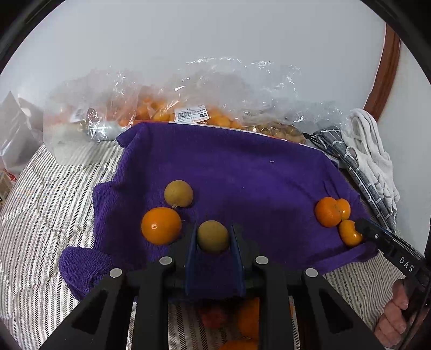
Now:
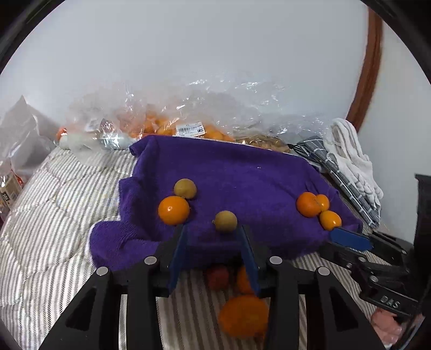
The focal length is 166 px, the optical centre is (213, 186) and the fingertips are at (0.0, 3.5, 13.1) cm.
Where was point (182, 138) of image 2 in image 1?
[180, 125]
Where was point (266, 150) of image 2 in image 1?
[280, 140]
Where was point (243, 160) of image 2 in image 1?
[252, 153]
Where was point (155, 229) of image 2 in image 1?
[139, 248]
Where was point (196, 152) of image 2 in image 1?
[196, 142]
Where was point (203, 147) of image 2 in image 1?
[205, 136]
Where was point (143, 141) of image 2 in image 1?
[133, 131]
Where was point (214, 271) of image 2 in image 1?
[211, 311]
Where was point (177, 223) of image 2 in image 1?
[164, 243]
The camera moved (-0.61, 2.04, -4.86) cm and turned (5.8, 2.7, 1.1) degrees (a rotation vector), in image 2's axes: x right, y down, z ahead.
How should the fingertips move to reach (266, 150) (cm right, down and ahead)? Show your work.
Same point in image 1: (280, 140)
Lens distortion: small
With the camera's turn undone = (280, 140) rotated by (-5.8, -2.7, -1.1) degrees = (269, 157)
Disparity in y = 157 - 150 = 7 px, too small to triangulate
Depth by eye ≈ 31.6 cm
Right of the camera ≈ 10.7 cm
Down from the camera ≈ -7.2 cm
From the fingertips = (right, down, depth) - fingertips = (10.7, -7.2, 31.6) - (0.0, 3.5, 13.1) = (10.7, -10.7, 18.5) cm
Between the fingers? no
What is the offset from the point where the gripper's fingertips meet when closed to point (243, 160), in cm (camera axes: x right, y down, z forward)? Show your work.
Same point in image 1: (252, 153)
Lens distortion: too large to triangulate
Depth by eye ≈ 30.6 cm
Right of the camera = (x - centre x) × depth / focal length = (243 - 213) × 30.6 / 166 = 5.5 cm
Down from the camera = (y - centre y) × depth / focal length = (160 - 186) × 30.6 / 166 = -4.8 cm
From the fingertips = (right, down, depth) - fingertips = (5.5, -4.8, 30.6) - (0.0, 3.5, 13.1) = (5.5, -8.3, 17.5) cm
Between the fingers? no
